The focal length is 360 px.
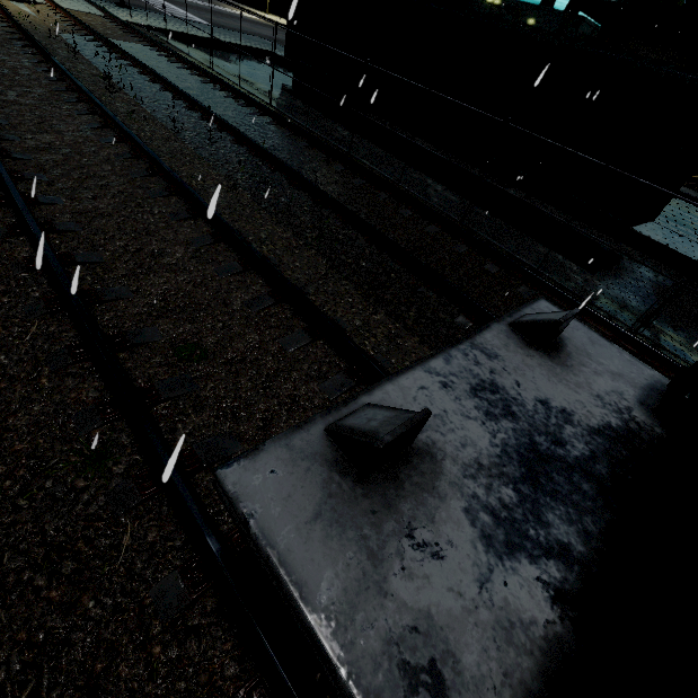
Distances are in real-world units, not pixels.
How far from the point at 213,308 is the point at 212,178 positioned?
155 inches

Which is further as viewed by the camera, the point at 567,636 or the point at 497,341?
the point at 497,341

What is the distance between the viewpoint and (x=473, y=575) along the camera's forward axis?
1288 mm

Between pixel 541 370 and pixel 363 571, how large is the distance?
1705mm

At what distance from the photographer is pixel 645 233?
11489 mm

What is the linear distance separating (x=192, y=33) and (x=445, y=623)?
2613 centimetres

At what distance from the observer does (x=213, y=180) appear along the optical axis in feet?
22.2

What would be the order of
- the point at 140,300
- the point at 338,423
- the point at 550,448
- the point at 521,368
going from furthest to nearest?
the point at 140,300, the point at 521,368, the point at 550,448, the point at 338,423

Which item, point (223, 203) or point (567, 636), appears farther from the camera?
point (223, 203)

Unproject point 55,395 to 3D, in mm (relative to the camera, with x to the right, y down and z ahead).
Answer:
(-2399, 377, 2970)

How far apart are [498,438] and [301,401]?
211cm

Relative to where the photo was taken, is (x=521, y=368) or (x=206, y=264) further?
(x=206, y=264)

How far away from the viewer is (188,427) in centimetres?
303

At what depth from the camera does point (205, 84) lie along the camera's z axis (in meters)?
11.7

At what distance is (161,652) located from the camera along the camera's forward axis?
6.67 feet

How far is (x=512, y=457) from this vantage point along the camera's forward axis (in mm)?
1721

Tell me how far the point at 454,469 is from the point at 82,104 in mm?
10454

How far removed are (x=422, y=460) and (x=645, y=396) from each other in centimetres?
180

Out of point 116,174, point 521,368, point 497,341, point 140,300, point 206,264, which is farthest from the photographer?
point 116,174

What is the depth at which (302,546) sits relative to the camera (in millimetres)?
1227

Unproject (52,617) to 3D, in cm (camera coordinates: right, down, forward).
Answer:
(-170, 154, 208)

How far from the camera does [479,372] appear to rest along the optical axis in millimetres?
2120

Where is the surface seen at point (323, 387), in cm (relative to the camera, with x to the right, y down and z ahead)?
(-27, 39, 370)
